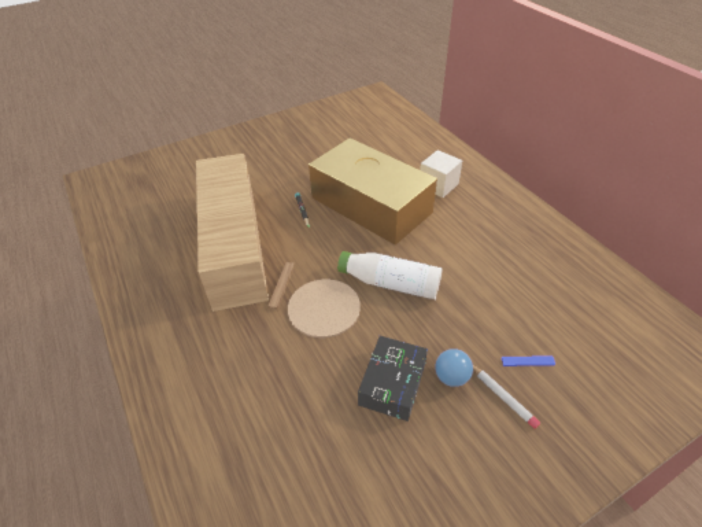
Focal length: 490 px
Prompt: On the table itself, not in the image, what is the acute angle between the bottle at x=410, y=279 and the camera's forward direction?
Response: 70°

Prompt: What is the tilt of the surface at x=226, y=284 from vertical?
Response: 0°

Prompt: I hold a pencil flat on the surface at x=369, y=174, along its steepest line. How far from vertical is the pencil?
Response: 85°

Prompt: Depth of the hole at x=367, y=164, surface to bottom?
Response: 0.3 centimeters

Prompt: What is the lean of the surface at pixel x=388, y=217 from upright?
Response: 0°

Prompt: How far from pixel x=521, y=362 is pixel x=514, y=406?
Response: 6.4 centimeters

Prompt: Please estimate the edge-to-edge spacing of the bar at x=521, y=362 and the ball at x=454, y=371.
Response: 4.7 centimeters

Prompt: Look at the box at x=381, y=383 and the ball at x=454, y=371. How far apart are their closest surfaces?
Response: 1.3 centimeters

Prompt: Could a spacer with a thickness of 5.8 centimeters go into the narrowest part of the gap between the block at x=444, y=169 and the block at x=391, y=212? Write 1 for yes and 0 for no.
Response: 0

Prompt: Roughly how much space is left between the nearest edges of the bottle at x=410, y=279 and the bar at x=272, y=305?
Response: 6.9 centimeters

